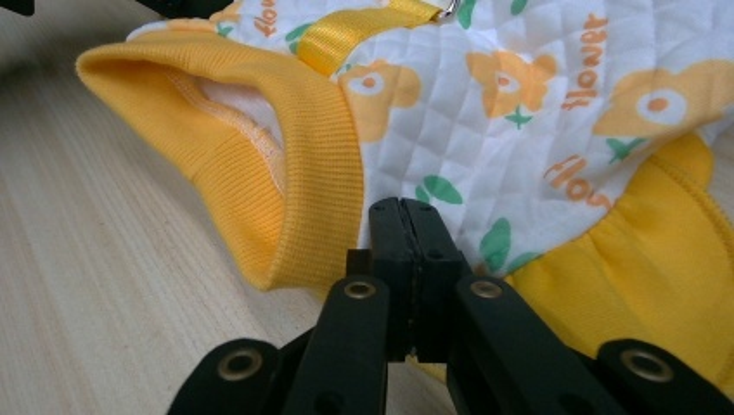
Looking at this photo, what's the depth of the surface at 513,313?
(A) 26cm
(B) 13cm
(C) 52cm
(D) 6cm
D
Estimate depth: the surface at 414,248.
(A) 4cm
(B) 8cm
B
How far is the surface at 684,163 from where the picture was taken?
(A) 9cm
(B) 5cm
A
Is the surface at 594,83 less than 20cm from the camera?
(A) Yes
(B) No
A
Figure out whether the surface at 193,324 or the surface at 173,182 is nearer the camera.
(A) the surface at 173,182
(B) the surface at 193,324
B
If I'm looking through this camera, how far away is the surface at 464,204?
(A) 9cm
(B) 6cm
A
